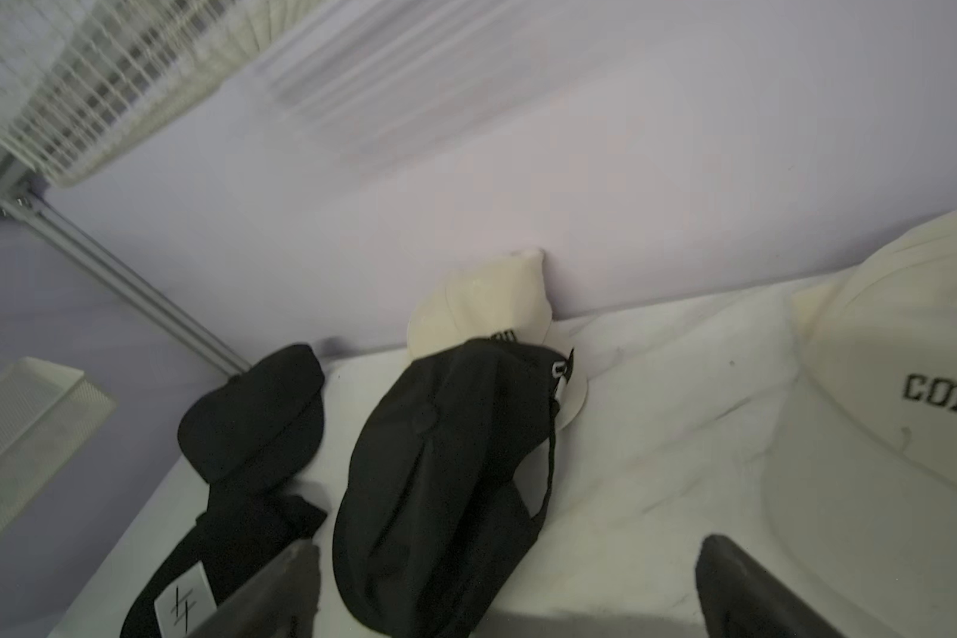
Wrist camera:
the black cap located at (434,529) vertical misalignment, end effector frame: 10.5 cm down
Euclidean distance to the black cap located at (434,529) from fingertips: 14.5 cm
